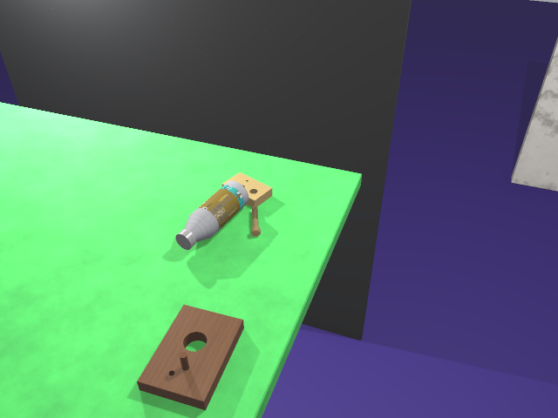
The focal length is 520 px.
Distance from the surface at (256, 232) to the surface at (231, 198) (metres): 0.069 meters
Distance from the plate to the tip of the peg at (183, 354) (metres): 0.025 meters
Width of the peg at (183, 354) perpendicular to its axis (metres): 0.009 meters
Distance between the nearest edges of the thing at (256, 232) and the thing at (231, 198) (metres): 0.012 meters
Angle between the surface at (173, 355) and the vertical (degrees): 90 deg
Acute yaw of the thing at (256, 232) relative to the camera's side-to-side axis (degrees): 87 deg
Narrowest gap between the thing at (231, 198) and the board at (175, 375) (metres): 0.112 meters
